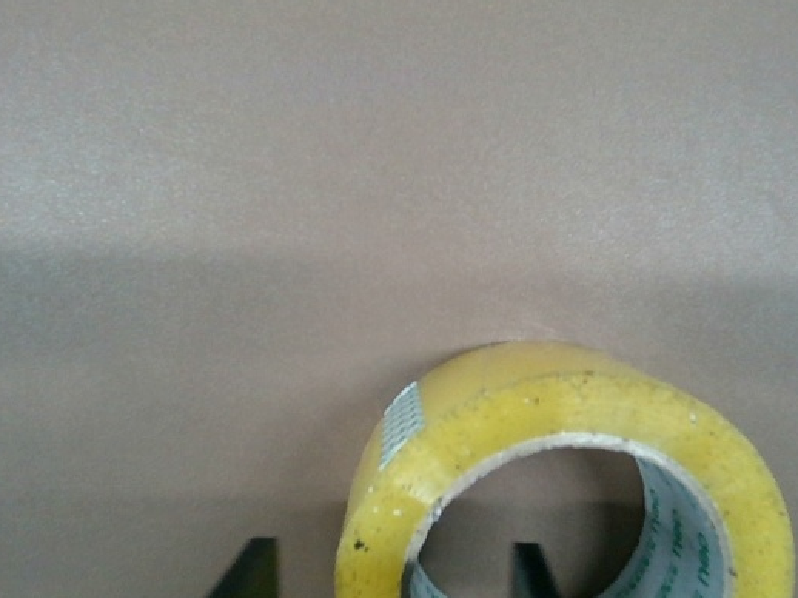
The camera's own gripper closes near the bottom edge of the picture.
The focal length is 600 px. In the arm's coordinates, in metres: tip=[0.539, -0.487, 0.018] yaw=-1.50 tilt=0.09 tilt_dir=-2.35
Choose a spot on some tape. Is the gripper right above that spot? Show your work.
Tape: pixel (709, 569)
Going straight down, the gripper lands at: (394, 590)
Offset right in the picture: about 0.078 m
Offset up in the picture: about 0.013 m
Picture right, in the arm's axes = (cos(yaw), sin(yaw)) = (cos(-1.50), sin(-1.50)) = (0.071, -0.997)
Picture up, in the arm's axes = (-sin(yaw), cos(yaw)) = (0.997, 0.071)
Move = offset right * picture right + offset up * picture up = 0.078 * (0.071, -0.997) + 0.013 * (0.997, 0.071) = (0.018, -0.077) m
New position = tip + move = (0.539, -0.487) + (0.018, -0.077) = (0.557, -0.564) m
Length of the move = sqrt(0.018^2 + (-0.077)^2) = 0.079 m
Lined up (within 0.02 m)? 0.079 >= 0.02, so no
